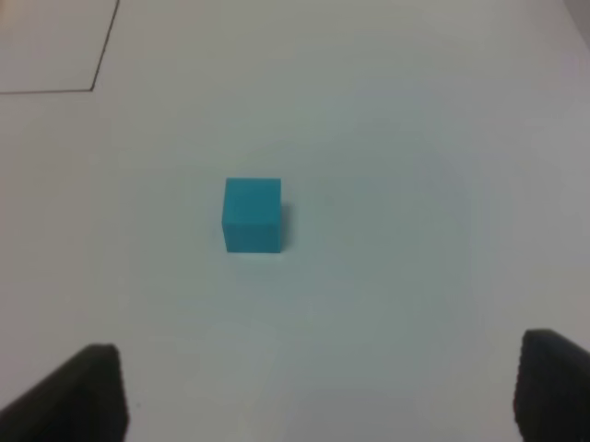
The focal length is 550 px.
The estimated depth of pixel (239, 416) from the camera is 0.316 meters.
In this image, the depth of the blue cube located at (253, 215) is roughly 0.358 meters.
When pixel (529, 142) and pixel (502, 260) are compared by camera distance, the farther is pixel (529, 142).
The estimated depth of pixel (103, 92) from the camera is 0.509 meters.
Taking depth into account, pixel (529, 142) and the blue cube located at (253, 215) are 0.244 meters apart.
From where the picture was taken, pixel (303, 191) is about 0.425 meters away.
